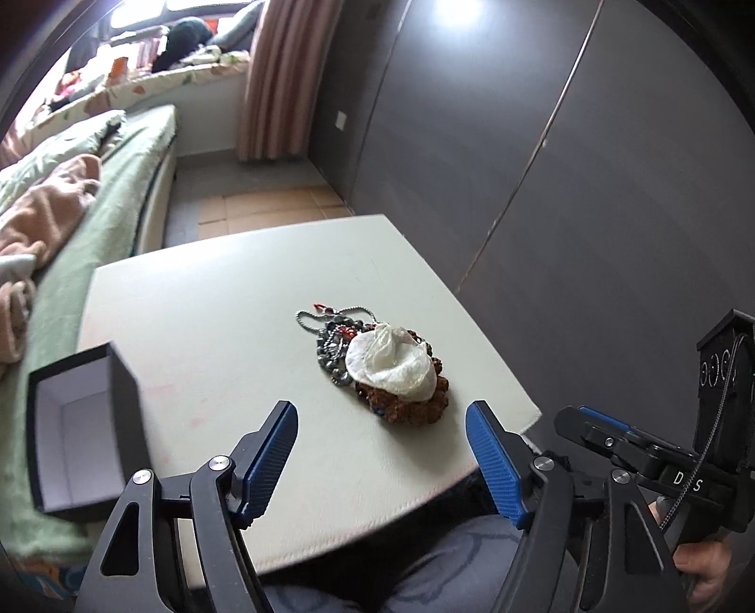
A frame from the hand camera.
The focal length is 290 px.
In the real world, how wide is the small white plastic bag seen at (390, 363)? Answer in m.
roughly 0.077 m
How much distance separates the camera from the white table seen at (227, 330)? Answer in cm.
It's about 24.5 cm away.
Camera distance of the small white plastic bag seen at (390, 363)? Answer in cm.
Looks like 22.2 cm.
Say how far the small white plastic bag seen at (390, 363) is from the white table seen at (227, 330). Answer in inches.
I'd say 6.1 in.
